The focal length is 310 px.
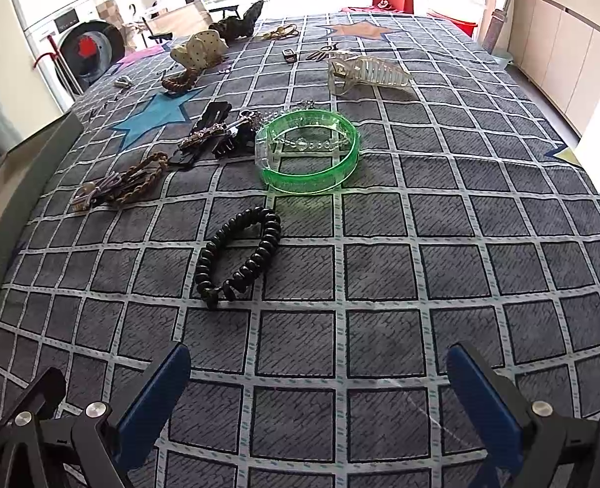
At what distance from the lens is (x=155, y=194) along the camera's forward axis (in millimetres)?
216

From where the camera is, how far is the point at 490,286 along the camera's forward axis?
141 mm

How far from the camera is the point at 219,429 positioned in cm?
11.9

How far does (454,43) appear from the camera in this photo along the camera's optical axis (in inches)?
14.30

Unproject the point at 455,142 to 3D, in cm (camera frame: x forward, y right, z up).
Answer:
(21.0, 12.3, 8.3)

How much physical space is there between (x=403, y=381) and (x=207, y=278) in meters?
0.113

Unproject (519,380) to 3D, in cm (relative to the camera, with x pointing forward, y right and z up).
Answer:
(11.0, 10.8, -6.6)

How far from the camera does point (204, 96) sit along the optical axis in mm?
303

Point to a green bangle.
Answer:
(308, 151)

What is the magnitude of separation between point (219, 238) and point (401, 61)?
0.312 m

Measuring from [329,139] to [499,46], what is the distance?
211.6 centimetres

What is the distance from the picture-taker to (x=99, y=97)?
1.342 ft

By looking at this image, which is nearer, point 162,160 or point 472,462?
point 472,462

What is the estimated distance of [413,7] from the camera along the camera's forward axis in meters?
1.258

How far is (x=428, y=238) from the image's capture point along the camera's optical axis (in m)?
0.165

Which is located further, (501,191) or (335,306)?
(501,191)

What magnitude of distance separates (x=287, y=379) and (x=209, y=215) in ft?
0.383

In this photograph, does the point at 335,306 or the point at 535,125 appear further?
the point at 535,125
